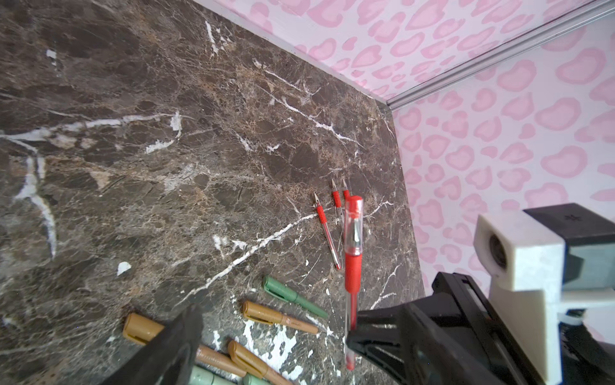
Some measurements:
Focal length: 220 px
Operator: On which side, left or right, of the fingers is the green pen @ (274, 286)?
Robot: Left.
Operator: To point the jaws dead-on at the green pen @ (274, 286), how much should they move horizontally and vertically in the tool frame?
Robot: Left 1.3 in, down 5.5 in.
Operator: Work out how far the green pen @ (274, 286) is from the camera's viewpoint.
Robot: 11.0 in.
